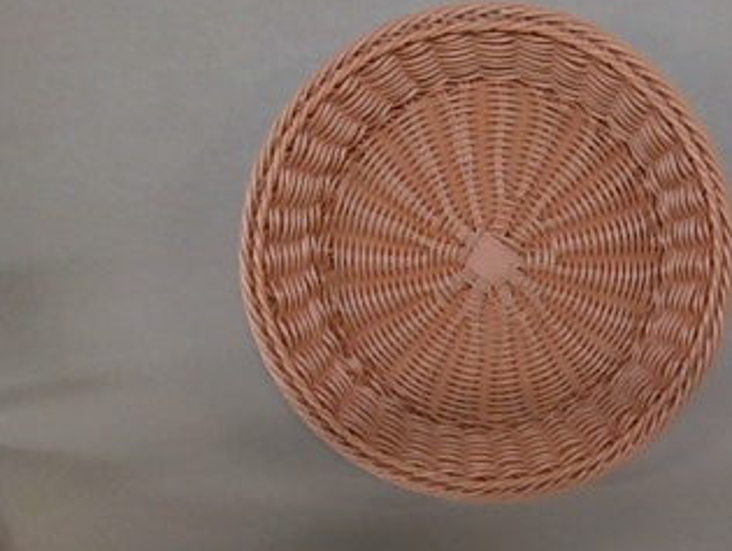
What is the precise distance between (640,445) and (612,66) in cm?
22.3

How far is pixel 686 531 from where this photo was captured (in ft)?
1.920

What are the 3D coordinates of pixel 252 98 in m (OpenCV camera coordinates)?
(-0.069, -0.109, 0.599)

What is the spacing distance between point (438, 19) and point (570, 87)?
9.1 cm

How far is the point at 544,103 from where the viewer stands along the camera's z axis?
562mm

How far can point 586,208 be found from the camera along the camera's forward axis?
0.564 metres

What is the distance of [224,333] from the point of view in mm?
615

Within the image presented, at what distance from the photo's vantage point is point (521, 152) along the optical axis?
567 millimetres

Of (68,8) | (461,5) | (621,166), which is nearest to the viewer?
(461,5)

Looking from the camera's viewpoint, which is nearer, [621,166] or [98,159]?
[621,166]

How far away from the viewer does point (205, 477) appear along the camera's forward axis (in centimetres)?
62.6

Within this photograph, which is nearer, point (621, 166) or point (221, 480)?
point (621, 166)

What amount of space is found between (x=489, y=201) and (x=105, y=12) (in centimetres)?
26.5

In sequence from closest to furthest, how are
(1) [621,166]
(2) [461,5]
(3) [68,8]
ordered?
(2) [461,5]
(1) [621,166]
(3) [68,8]

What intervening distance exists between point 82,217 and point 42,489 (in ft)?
0.623

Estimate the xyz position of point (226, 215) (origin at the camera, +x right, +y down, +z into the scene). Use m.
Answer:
(-0.088, -0.037, 0.608)

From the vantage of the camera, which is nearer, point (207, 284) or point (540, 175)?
point (540, 175)

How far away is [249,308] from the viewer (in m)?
0.553

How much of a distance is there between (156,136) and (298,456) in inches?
8.94

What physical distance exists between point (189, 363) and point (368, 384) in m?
0.124

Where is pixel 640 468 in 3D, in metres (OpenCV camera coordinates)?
(0.186, 0.130, 0.586)

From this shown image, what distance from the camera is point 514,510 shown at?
60.0cm

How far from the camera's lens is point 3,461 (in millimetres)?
644
